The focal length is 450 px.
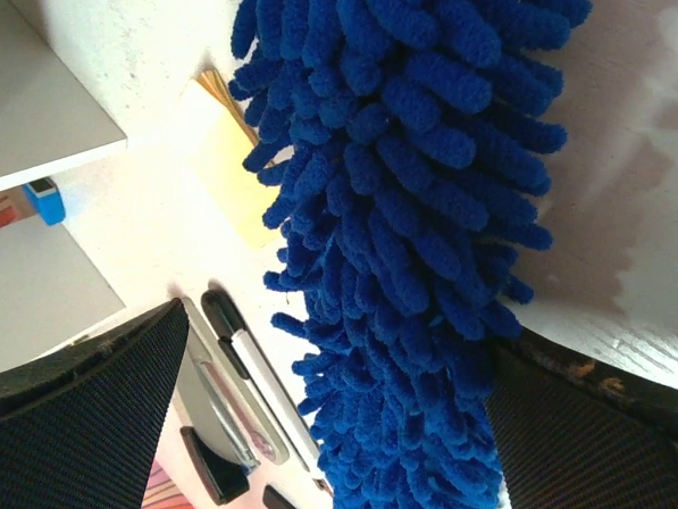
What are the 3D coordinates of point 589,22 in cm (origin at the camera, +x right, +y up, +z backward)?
(5.7, 5.3, -10.3)

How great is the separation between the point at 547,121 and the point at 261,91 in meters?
0.082

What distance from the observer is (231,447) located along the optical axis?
0.328m

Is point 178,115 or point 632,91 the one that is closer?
point 632,91

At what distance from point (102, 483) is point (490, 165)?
0.112 metres

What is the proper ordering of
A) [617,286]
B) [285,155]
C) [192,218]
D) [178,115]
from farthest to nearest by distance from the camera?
[192,218], [178,115], [285,155], [617,286]

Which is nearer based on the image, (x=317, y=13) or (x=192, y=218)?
(x=317, y=13)

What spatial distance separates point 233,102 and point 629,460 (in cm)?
18.4

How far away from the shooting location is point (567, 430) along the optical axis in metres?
0.089

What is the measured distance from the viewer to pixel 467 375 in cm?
11.9

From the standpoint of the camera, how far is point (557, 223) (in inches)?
5.07

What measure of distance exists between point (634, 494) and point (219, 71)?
19.8 centimetres

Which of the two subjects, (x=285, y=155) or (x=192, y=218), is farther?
(x=192, y=218)

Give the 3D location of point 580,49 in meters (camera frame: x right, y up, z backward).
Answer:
(0.057, 0.048, -0.106)

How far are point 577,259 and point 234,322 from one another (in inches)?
8.39

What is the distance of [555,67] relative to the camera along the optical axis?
4.39 inches

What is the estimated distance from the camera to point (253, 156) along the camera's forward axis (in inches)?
5.71

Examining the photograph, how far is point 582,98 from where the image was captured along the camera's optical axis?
11.1 centimetres

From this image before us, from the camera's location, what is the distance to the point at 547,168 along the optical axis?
0.123m

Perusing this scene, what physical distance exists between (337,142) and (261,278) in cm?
14.7

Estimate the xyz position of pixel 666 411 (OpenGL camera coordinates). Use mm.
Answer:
(48, -23, -65)

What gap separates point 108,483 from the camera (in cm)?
9.8

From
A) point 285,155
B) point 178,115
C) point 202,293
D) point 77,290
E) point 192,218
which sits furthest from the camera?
point 77,290
